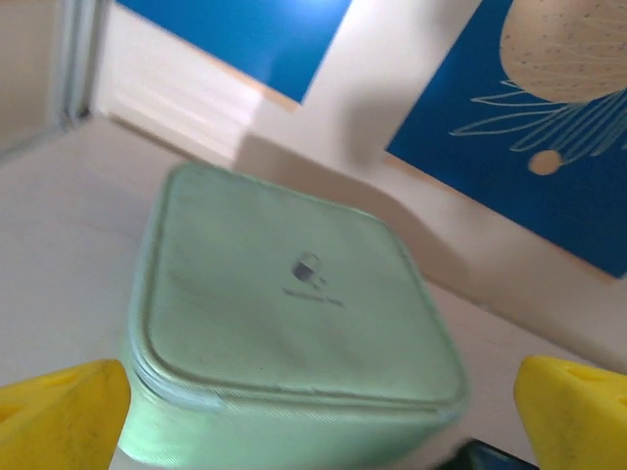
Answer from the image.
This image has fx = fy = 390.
The camera is separated from pixel (543,346) by 0.590 meters.
The distance from the camera to pixel (153,53) is 0.483 meters.
The z-distance from the camera to pixel (513,193) is 0.526 meters.
The vector from pixel (543,346) to the mint-green case at (294,304) has a length of 0.497 meters.
The mint-green case at (294,304) lies at roughly 0.281 meters from the camera.
From the viewpoint of this photo, pixel (575,212) is 0.531 meters away.
The depth of pixel (32,284) is 0.294 meters.
